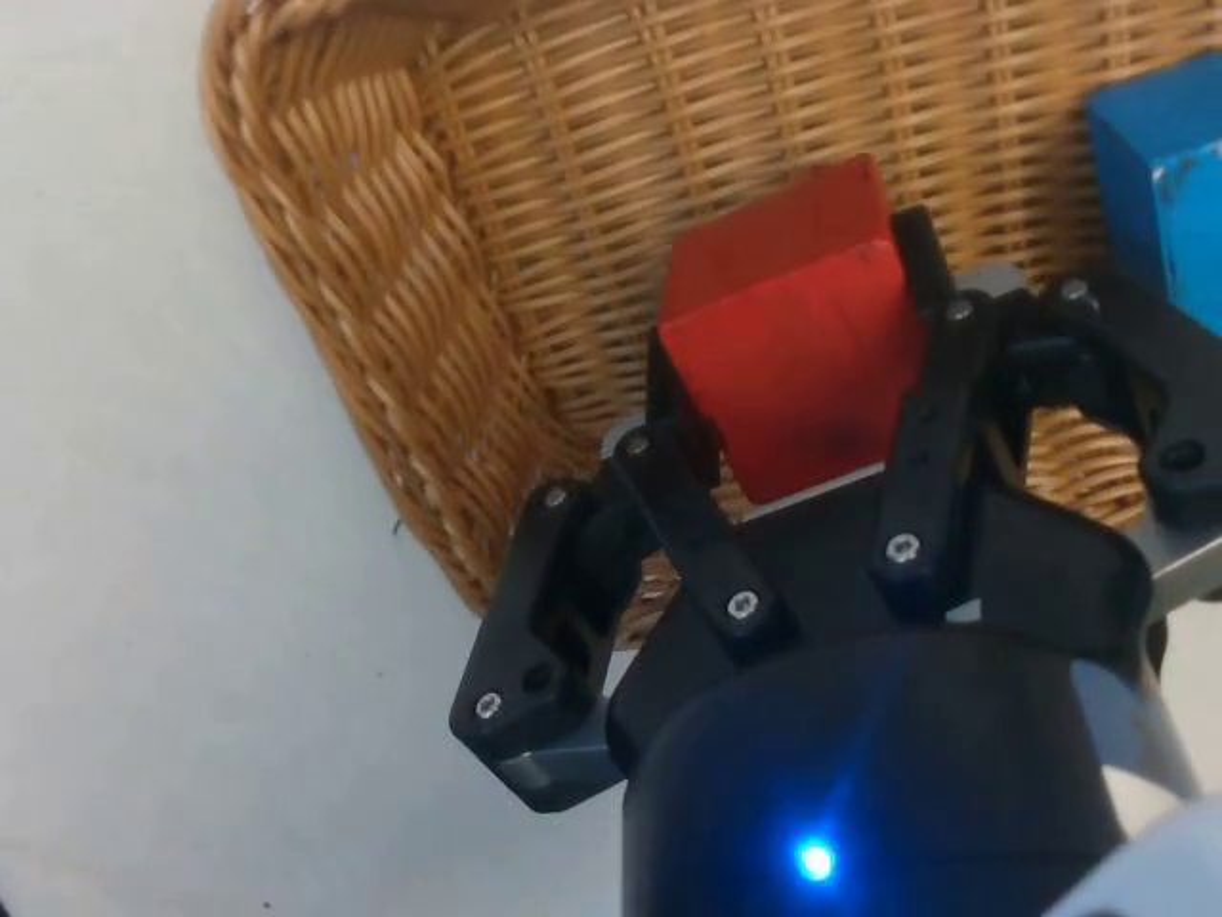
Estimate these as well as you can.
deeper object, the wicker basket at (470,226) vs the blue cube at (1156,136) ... wicker basket
